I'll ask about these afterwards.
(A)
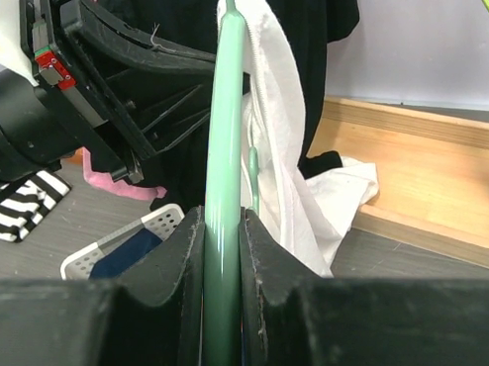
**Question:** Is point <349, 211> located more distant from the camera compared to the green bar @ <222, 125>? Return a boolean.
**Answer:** True

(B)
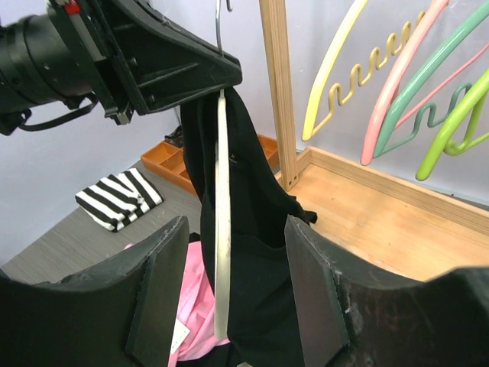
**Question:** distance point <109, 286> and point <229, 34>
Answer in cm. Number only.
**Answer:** 83.8

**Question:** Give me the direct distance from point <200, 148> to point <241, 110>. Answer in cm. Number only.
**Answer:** 5.1

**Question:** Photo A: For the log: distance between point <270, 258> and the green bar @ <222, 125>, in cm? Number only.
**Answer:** 6.3

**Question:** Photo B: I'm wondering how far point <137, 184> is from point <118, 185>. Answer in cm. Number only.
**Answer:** 5.2

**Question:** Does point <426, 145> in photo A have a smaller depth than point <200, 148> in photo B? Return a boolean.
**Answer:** False

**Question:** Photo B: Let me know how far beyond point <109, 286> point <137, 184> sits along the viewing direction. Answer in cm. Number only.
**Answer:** 79.4

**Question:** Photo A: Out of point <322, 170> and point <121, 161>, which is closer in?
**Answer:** point <121, 161>

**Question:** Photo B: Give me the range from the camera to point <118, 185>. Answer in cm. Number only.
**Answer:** 85.4

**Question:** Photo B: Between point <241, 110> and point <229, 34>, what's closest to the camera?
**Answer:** point <241, 110>

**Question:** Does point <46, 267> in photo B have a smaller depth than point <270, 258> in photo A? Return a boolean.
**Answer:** False

